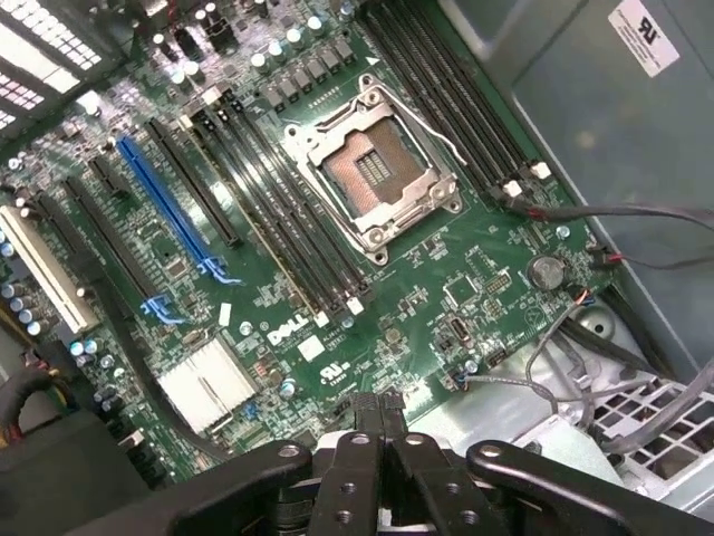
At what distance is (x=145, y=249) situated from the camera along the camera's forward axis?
0.27 metres

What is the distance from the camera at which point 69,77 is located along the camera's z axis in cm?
25.5

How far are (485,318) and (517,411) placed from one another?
6.6 cm

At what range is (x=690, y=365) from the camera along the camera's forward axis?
27.2 centimetres

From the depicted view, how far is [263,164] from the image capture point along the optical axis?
26.9 cm

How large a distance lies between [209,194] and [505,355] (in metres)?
0.21

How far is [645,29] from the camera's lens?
0.16 m

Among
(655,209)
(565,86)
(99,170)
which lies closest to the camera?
(655,209)

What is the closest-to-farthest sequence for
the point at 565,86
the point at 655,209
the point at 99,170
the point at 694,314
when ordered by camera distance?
the point at 655,209, the point at 565,86, the point at 694,314, the point at 99,170

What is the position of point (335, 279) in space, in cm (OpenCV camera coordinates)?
(-1.2, 0.4, 26.8)

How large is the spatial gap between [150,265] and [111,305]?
0.106ft

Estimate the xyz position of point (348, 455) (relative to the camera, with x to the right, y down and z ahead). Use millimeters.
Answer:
(-2, 42, 101)

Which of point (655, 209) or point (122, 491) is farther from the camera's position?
point (122, 491)

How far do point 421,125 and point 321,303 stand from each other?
0.12m

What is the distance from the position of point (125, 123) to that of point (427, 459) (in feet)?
0.88

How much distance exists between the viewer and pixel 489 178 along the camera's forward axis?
268 millimetres

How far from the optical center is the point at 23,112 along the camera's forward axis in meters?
0.26

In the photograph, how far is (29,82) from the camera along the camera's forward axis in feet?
0.79

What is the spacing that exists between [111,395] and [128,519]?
224 mm

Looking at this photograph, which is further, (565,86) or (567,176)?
(567,176)

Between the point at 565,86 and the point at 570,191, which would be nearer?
the point at 565,86

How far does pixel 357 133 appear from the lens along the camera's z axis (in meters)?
0.27

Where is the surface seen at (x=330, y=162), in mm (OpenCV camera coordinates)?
(-15, -68, 269)
